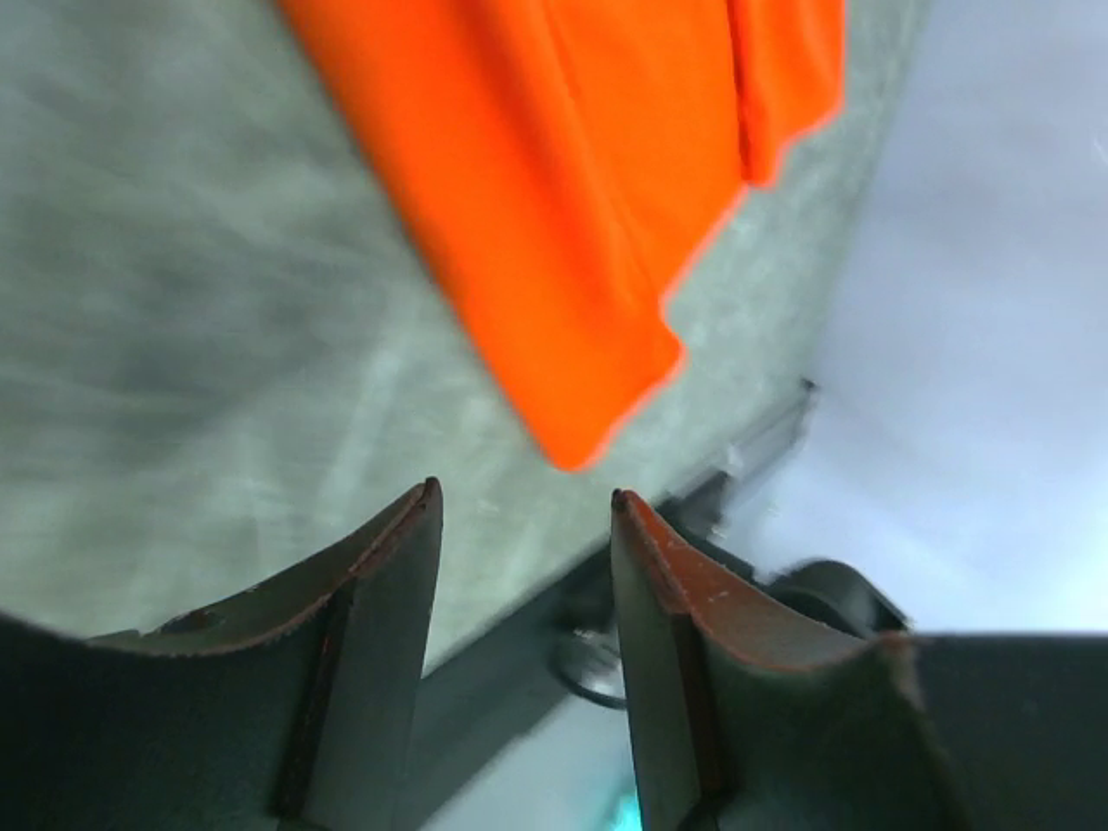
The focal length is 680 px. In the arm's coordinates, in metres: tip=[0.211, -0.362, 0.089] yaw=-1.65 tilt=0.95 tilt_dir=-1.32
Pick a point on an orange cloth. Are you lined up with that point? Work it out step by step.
Orange cloth: at (560, 146)
Going straight down, the gripper lands at: (312, 386)
Offset right in the picture ≈ 0.096 m
Offset up in the picture ≈ 0.048 m
Picture right, in the arm's axes = (cos(yaw), sin(yaw)) = (cos(-1.65), sin(-1.65)) = (-0.079, -0.997)
Picture up, in the arm's axes = (-sin(yaw), cos(yaw)) = (0.997, -0.079)
Move = offset right × picture right + offset up × picture up = 0.096 × (-0.079, -0.997) + 0.048 × (0.997, -0.079) = (0.040, -0.100) m
Target = tip + move = (0.211, -0.362) + (0.040, -0.100) = (0.251, -0.462) m
Length of the move = √(0.040² + (-0.100)²) = 0.108 m
Lined up (within 0.02 m)? 0.108 ≥ 0.02, so no
